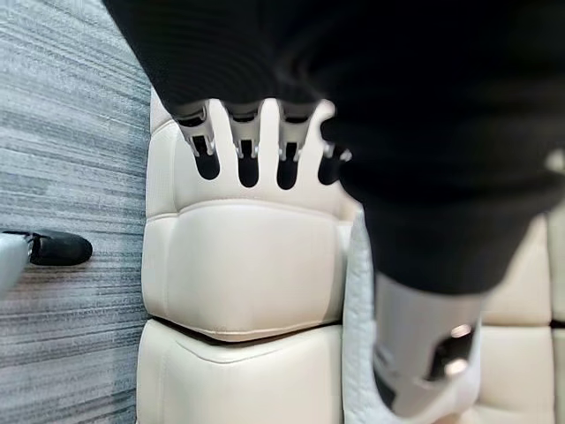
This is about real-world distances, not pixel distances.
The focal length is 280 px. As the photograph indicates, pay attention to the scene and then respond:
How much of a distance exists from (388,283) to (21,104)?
759 mm

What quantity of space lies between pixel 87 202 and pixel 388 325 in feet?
2.293

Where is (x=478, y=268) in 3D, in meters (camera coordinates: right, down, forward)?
(0.043, 0.009, 0.063)

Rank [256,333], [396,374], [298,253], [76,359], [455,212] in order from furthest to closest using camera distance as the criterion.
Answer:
[76,359]
[298,253]
[256,333]
[396,374]
[455,212]

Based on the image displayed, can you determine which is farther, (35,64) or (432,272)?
(35,64)

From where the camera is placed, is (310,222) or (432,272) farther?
(310,222)

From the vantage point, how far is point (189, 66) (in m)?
0.070

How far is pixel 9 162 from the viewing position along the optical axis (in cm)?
51.6

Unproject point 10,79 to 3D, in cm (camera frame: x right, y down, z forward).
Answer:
(-53.5, -28.8, 52.2)

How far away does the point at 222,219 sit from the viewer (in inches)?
16.74

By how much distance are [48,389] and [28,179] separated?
0.410m

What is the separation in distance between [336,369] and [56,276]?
592 millimetres

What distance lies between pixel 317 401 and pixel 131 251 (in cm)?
52.0

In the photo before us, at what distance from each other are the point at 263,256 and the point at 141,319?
1.352ft

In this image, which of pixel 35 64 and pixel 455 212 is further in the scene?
pixel 35 64

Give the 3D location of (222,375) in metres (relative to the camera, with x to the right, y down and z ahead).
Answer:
(-0.097, 0.221, 0.413)

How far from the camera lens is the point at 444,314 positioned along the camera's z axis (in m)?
0.071

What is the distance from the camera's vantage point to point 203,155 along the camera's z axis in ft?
0.524

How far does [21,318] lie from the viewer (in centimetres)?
51.2

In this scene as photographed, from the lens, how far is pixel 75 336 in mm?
570

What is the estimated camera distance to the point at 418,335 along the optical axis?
0.078m

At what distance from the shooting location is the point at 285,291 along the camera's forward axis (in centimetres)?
47.5

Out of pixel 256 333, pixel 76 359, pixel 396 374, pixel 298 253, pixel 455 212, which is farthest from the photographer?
pixel 76 359
